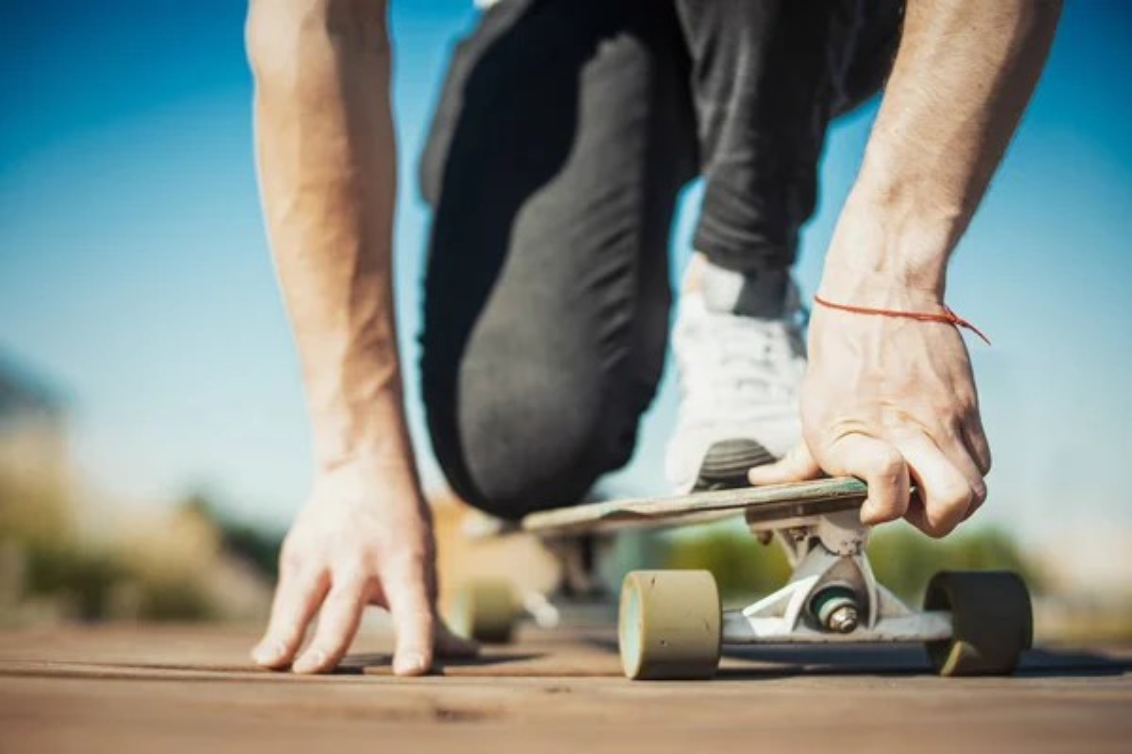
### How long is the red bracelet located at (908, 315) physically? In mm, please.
roughly 96 mm

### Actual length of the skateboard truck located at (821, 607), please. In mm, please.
roughly 237 mm

